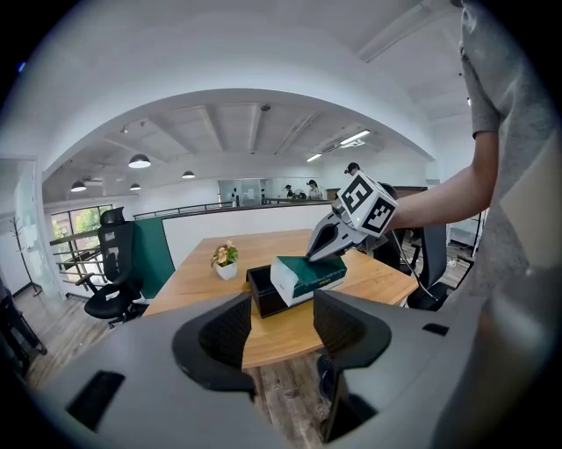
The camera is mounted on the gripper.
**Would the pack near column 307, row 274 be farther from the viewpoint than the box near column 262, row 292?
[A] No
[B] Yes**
[A] No

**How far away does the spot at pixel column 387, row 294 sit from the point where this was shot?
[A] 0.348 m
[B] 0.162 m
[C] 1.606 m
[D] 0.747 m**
[A] 0.348 m

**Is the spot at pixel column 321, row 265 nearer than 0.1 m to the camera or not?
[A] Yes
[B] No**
[B] No

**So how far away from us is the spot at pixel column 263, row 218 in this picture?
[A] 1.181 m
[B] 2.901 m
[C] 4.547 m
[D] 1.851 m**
[A] 1.181 m

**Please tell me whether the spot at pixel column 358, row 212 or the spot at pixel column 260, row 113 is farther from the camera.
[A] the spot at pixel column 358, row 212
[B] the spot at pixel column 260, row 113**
[B] the spot at pixel column 260, row 113

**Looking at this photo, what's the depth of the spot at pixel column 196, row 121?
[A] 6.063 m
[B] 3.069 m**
[B] 3.069 m

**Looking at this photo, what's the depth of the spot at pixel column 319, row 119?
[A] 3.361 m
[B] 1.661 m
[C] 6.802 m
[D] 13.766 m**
[A] 3.361 m

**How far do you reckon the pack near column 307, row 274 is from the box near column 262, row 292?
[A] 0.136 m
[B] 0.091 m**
[A] 0.136 m

